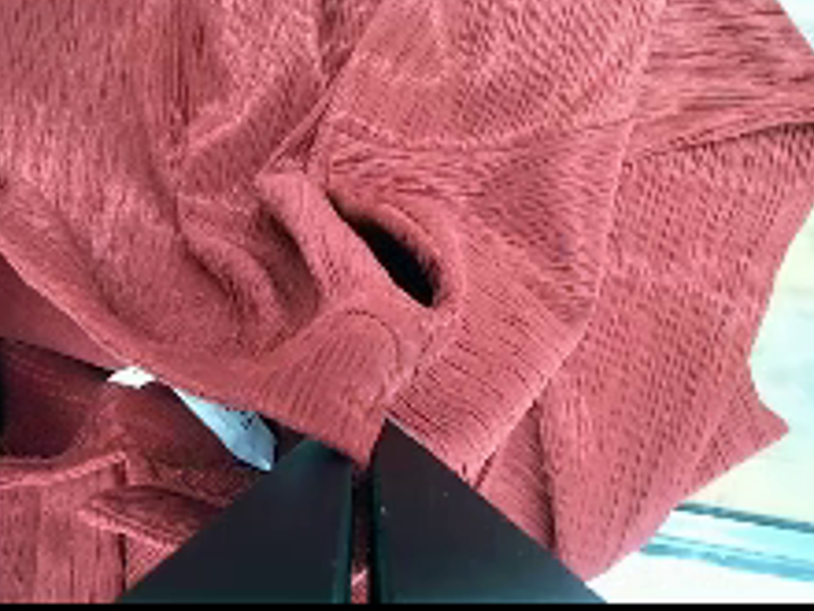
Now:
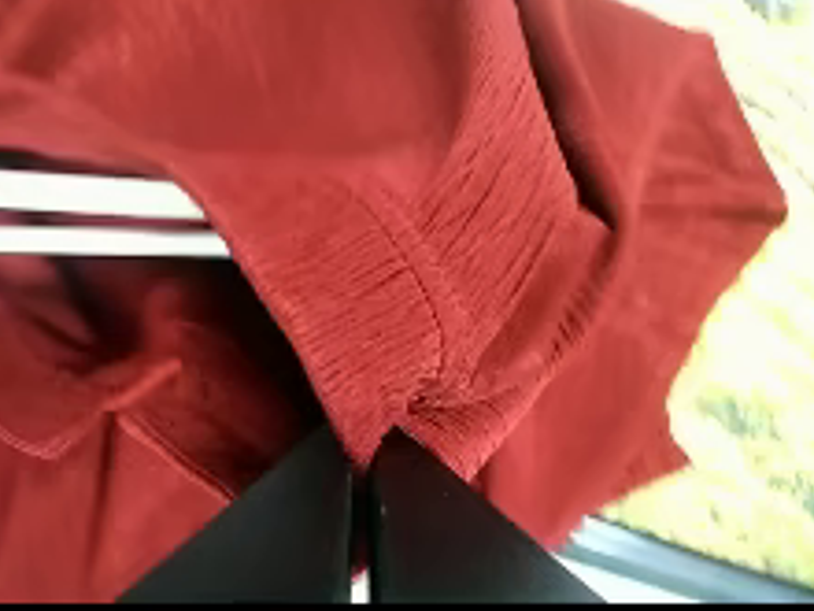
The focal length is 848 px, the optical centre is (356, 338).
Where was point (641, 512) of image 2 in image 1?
[740, 498]
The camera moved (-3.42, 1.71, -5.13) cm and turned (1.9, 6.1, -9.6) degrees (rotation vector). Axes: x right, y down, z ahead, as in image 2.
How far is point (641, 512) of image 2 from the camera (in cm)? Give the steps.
In image 1: (740, 498)
Lens distortion: small
Without the rotation = (740, 498) rotated by (-1.9, -6.1, 9.6) degrees = (606, 573)
Disparity in y = 573 - 512 = 61 px
Pixels from centre = 573 - 338 = 235 px
Depth = (focal length * move down - pixels from centre * move ahead) / disparity = (848 * 1.71 - 235 * (-5.13)) / 61 = (1450.08 - (-1205.55)) / 61 = 2655.63 / 61 = 43.5 cm
